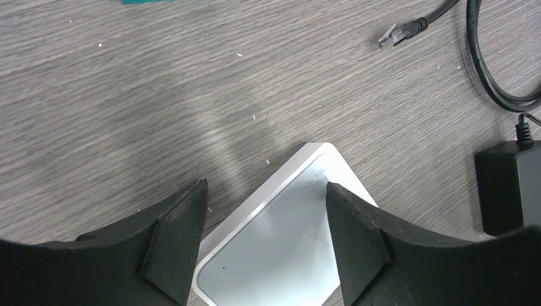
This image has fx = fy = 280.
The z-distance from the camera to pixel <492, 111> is 228 millimetres.
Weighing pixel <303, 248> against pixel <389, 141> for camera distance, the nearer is pixel <303, 248>.
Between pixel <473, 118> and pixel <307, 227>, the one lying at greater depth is pixel <473, 118>.
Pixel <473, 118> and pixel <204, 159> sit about 215 millimetres from each other.
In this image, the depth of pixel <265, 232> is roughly 140 millimetres.
